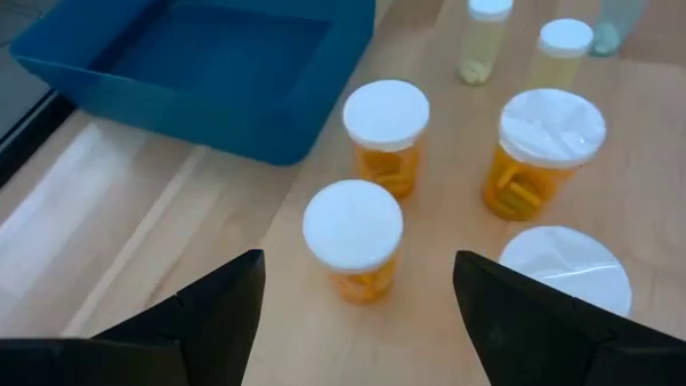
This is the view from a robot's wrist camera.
To bring the fingertips to the dark blue tray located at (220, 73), the gripper must move 0.106m left, 0.057m up and 0.265m forward.
Lining up the fingers on the small pale bottle located at (471, 67) means moving them 0.102m right and 0.061m up.
In the gripper's forward direction, the gap from the tips to the white cap located at (352, 217) measures 0.060m.
Along the gripper's pointing direction, the small pale bottle located at (471, 67) lies ahead of the fingertips by 0.203m.
